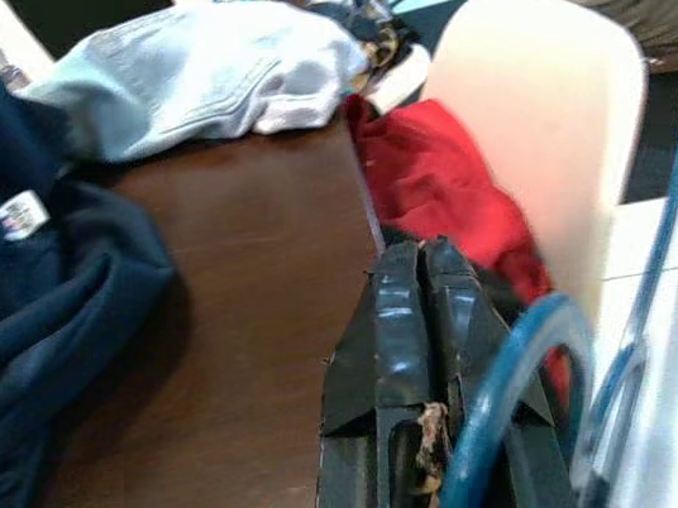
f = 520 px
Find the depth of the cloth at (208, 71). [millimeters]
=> 354 millimeters
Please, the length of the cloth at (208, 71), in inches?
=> 8.1 inches
